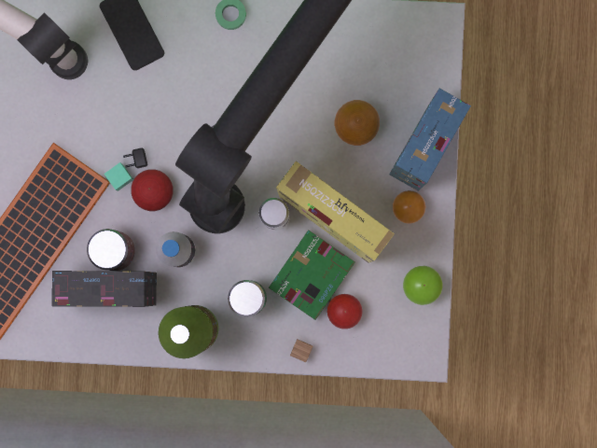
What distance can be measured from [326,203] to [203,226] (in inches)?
12.90

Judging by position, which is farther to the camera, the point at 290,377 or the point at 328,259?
the point at 290,377

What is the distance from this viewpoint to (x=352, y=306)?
8.566ft

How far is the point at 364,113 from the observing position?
102.68 inches

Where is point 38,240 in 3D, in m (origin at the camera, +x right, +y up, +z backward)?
(-0.483, -0.030, -2.664)

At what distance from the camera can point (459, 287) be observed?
11.115 ft

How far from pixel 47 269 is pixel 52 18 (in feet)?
1.549

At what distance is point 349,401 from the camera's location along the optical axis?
3.378 metres

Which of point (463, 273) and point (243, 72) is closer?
point (243, 72)

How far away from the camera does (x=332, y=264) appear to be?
8.679 feet

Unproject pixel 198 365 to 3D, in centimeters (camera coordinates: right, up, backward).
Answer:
(-18.6, -26.3, -266.6)

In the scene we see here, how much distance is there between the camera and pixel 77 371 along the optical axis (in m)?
3.387

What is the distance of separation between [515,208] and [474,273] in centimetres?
18.3

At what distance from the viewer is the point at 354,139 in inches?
103.07

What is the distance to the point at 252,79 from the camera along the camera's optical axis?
215.9cm

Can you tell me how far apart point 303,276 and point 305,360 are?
0.154 metres
